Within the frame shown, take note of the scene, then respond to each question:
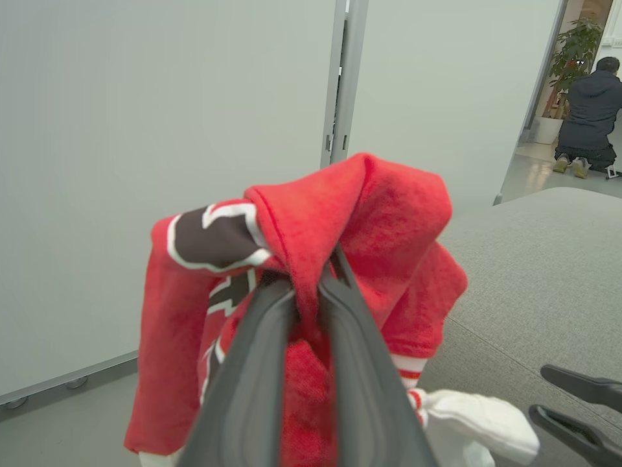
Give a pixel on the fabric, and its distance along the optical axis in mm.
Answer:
[337,221], 90 mm

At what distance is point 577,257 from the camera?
21.49 inches

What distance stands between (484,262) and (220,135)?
0.499 meters

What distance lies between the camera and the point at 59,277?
1.616 feet

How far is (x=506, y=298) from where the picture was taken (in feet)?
1.461

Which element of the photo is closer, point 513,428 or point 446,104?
point 513,428

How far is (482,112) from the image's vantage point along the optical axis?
104.5 centimetres

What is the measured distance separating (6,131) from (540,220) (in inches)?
37.58

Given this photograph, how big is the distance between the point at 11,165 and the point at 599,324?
2.615 feet

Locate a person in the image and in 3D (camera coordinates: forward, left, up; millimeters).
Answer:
[593,111], at (2671, -2418, 1046)

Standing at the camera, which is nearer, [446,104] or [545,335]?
[545,335]

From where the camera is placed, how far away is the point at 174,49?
0.463 meters

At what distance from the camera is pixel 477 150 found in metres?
1.120

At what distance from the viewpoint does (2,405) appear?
1.830 feet

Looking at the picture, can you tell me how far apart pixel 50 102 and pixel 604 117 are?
3735 mm

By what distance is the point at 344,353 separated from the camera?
0.069 meters

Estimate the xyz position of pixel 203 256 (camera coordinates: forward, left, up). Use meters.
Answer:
(0.086, 0.029, -0.006)

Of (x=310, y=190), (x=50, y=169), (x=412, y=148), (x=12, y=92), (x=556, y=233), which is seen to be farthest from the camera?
(x=412, y=148)

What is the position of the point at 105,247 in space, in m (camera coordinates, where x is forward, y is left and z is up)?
(0.518, 0.348, -0.024)
